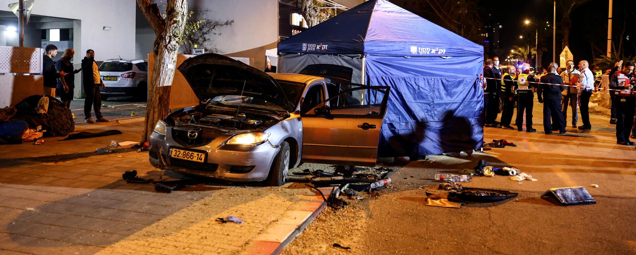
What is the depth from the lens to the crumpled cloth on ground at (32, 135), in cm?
928.9
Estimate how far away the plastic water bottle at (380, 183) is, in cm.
678.1
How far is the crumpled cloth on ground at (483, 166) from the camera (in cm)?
796.1
